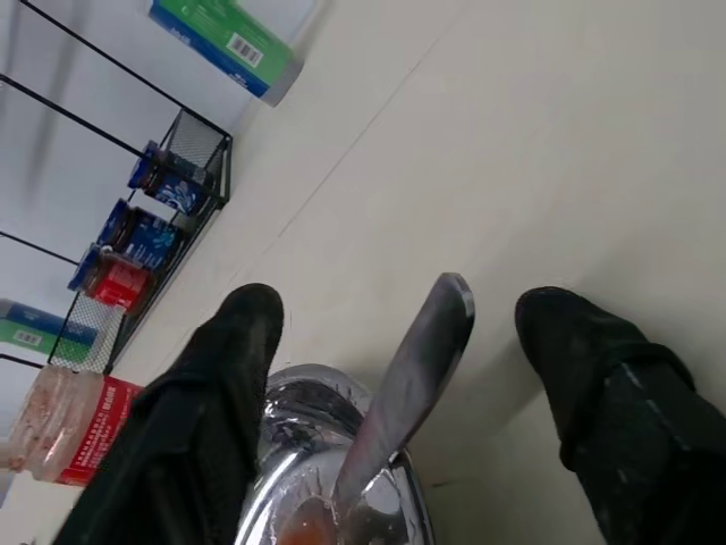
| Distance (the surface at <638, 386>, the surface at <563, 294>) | 1.2 inches |
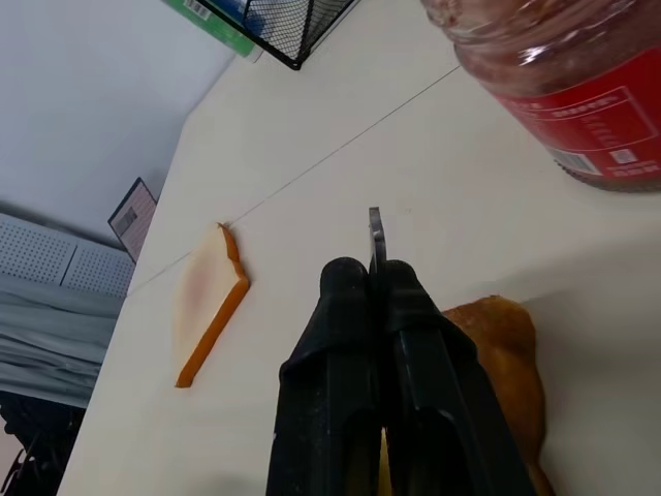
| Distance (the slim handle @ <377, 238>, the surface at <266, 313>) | 7.6 inches |
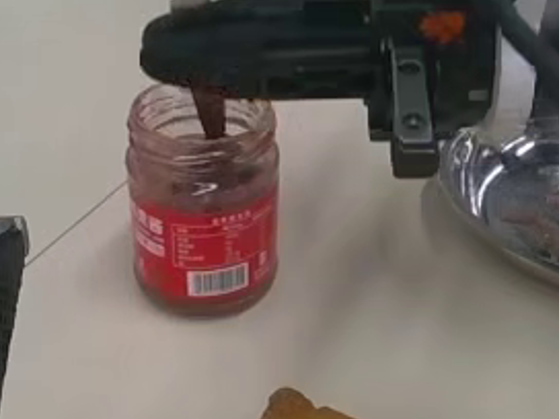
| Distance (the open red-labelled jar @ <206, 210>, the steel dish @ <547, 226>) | 5.9 inches |
